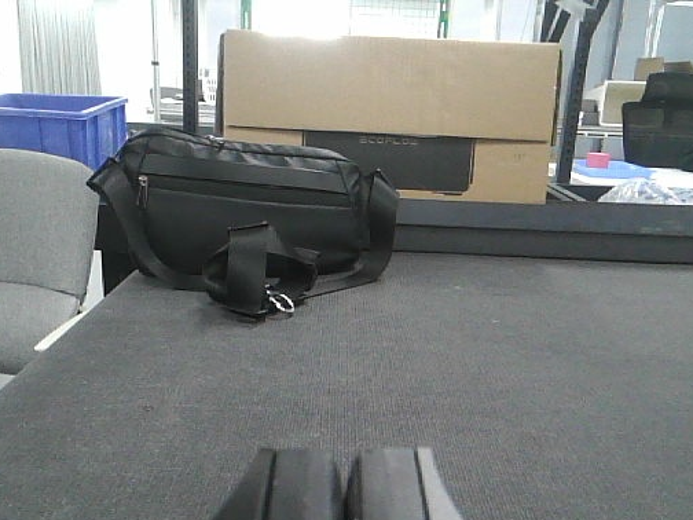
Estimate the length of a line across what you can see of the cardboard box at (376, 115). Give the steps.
True span: about 43.8 cm
Edges: (222, 109), (553, 124)
Span in the image = sqrt((553 - 222)^2 + (124 - 109)^2) = 331 px
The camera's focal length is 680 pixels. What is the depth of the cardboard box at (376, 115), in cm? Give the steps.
Depth = focal length * true span / span in the image = 680 * 43.8 / 331 = 90.0 cm
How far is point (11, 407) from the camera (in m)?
0.48
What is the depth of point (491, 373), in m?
0.56
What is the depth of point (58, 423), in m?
0.46
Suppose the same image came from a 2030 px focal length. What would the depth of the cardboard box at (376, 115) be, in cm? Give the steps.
Depth = focal length * true span / span in the image = 2030 * 43.8 / 331 = 268.6 cm
